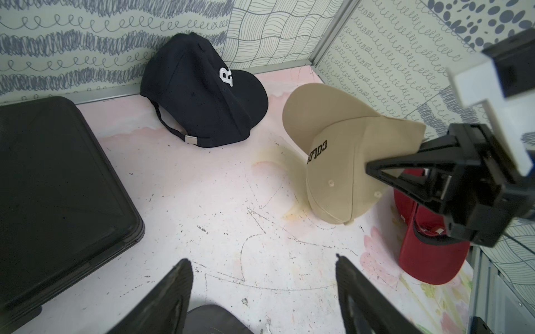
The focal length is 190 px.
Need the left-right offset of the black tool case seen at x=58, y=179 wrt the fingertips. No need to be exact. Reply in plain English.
Maybe 21 centimetres left.
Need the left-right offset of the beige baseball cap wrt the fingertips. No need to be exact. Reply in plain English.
Maybe 10 centimetres right.
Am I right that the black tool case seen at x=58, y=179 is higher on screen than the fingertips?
Yes.
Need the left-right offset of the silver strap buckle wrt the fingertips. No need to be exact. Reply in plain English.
Maybe 12 centimetres left.
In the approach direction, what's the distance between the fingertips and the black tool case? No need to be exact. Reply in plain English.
About 10 centimetres along the axis.
